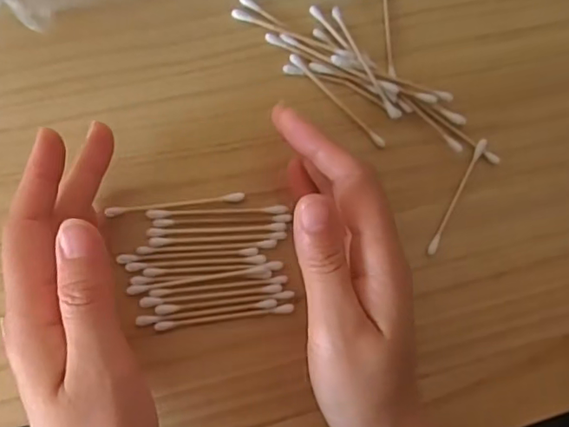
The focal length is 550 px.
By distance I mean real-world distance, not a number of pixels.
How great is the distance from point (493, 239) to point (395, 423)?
5.18 inches

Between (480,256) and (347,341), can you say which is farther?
(480,256)

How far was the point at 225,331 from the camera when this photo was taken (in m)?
0.286

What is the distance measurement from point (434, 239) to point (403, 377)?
10.2cm

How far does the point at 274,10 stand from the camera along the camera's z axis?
30.6 cm

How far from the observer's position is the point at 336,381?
218 mm

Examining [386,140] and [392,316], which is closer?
[392,316]

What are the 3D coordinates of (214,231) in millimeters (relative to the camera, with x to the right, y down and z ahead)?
(-37, 9, 290)

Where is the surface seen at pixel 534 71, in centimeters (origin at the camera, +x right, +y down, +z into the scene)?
(15.0, -8.5, 33.0)

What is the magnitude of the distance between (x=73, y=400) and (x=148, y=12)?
0.667ft

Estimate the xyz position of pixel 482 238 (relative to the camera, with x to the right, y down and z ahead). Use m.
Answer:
(0.111, 0.014, 0.309)

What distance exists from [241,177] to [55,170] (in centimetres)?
9.6

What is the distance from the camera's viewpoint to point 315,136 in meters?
0.239

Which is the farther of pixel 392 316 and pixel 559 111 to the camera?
pixel 559 111

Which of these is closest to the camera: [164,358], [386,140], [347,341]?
[347,341]

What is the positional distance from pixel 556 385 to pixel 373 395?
14.6 cm

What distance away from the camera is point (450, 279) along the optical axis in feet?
0.998

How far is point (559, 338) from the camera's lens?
0.312m

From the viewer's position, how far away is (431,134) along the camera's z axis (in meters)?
0.309

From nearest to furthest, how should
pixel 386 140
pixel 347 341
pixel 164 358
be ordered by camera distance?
pixel 347 341
pixel 164 358
pixel 386 140

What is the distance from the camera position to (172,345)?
0.282 metres

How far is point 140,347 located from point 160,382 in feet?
0.069

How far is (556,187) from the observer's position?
319 millimetres
